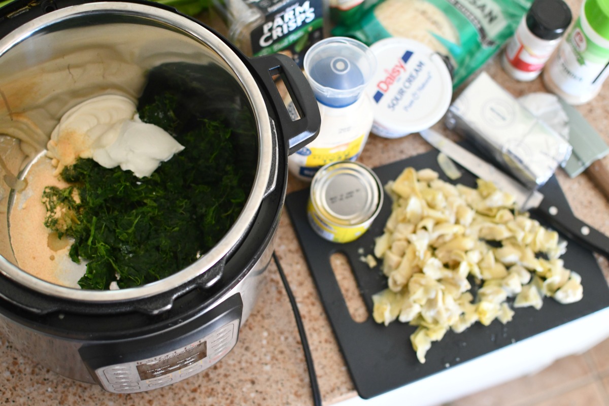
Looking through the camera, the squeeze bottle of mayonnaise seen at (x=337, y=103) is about 74 centimeters away.
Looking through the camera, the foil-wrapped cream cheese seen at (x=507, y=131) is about 85 centimeters away.
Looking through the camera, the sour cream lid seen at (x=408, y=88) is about 85 centimeters away.
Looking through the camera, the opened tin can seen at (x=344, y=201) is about 80 centimeters away.
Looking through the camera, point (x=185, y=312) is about 59 centimeters away.
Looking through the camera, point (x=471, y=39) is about 87 centimeters away.
